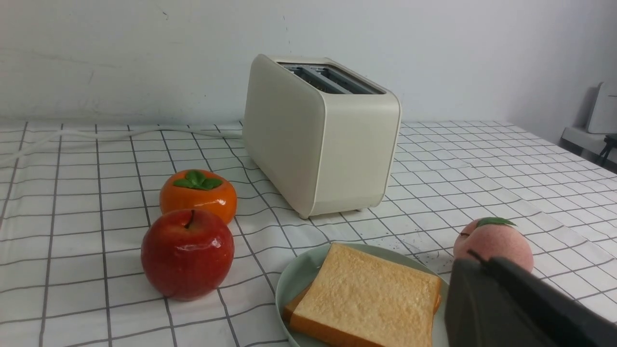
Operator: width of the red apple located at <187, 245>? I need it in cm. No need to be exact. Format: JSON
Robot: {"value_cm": 8}
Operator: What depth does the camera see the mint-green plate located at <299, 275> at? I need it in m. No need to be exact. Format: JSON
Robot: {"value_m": 0.44}
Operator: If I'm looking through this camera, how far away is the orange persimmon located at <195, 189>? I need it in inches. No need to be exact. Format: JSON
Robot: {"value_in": 18}
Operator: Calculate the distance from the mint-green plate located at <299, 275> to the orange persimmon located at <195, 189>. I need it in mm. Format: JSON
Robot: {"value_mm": 140}
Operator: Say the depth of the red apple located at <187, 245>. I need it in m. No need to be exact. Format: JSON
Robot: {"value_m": 0.36}
